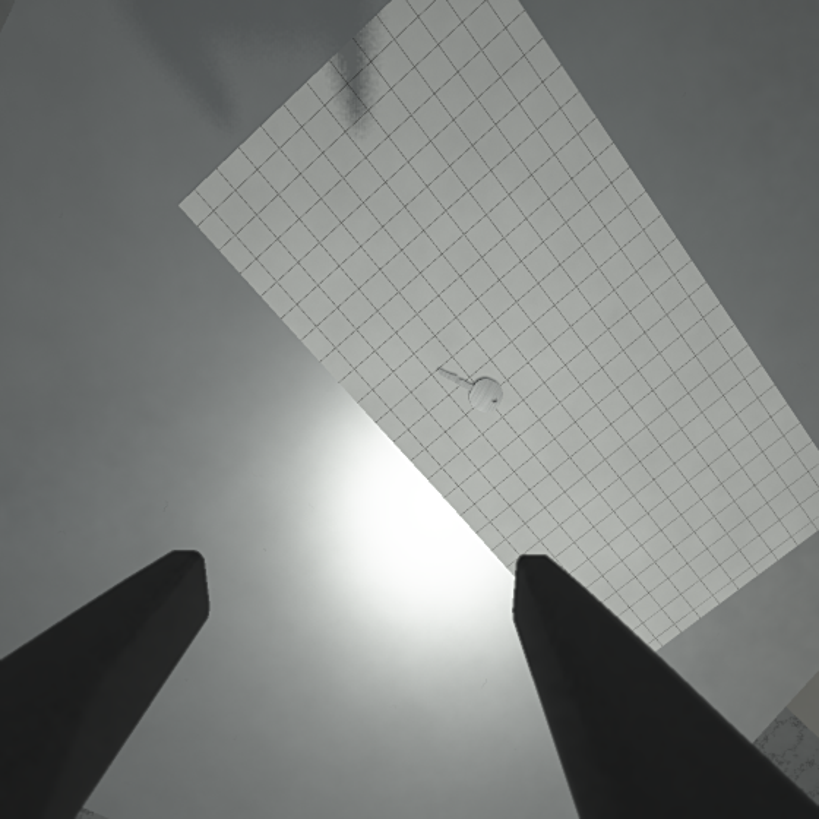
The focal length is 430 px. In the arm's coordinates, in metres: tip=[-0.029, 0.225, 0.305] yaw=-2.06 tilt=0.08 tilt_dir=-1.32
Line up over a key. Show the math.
Key: at (480, 392)
Going straight down, the gripper lands at: (379, 391)
Error right in the image ≈ 0.085 m
Error up in the image ≈ -0.001 m
Image right, in the arm's axes = (cos(yaw), sin(yaw)) = (cos(-2.06), sin(-2.06)) = (-0.470, -0.883)
Image up, in the arm's axes = (-sin(yaw), cos(yaw)) = (0.883, -0.470)
Move = error right * image right + error up * image up = 0.085 * (-0.470, -0.883) + (-0.001) * (0.883, -0.470) = (-0.041, -0.075) m
Goal = tip + move = (-0.029, 0.225) + (-0.041, -0.075) = (-0.070, 0.150) m
Distance to move = sqrt((-0.041)^2 + (-0.075)^2) = 0.085 m
Lined up already (within 0.02 m)? 0.085 >= 0.02, so no
